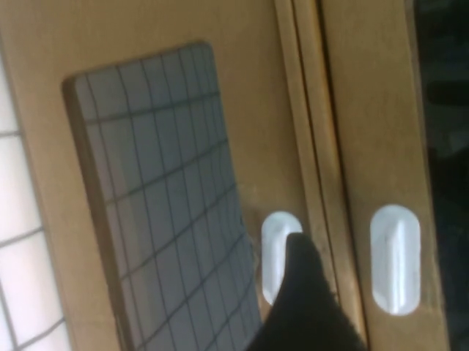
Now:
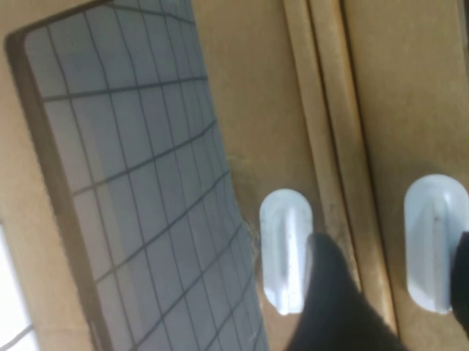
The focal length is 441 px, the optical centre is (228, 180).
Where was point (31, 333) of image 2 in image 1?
[62, 324]
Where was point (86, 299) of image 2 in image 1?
[114, 296]
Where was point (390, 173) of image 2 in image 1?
[361, 202]
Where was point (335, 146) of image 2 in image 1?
[321, 180]
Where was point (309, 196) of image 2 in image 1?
[300, 218]
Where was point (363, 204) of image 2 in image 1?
[341, 225]
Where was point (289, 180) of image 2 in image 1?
[286, 205]
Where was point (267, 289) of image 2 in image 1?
[265, 291]
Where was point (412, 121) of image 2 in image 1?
[378, 163]
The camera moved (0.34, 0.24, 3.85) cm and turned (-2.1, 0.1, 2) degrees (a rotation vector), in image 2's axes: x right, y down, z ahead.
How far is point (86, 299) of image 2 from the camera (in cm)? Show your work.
In image 1: (114, 296)
Lens distortion: small
With the camera's turn undone = (114, 296) rotated by (2.1, -0.1, -2) degrees = (118, 283)
Shift in x = 118 - 86 = 32 px
Pixels from centre = 118 - 228 = -110 px
Depth = (focal length · move right - pixels from centre · move ahead) / shift = (441 · 0.34 - (-110) · 3.85) / 32 = (149.94 - (-423.5)) / 32 = 573.44 / 32 = 17.9 cm
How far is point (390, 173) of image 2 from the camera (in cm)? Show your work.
In image 1: (361, 202)
Lens distortion: small
With the camera's turn undone = (361, 202) rotated by (2.1, -0.1, -2) degrees = (360, 181)
Shift in x = 360 - 390 = -30 px
Pixels from centre = 360 - 228 = 132 px
Depth = (focal length · move right - pixels from centre · move ahead) / shift = (441 · 0.34 - 132 · 3.85) / (-30) = (149.94 - 508.2) / (-30) = -358.26 / (-30) = 11.9 cm
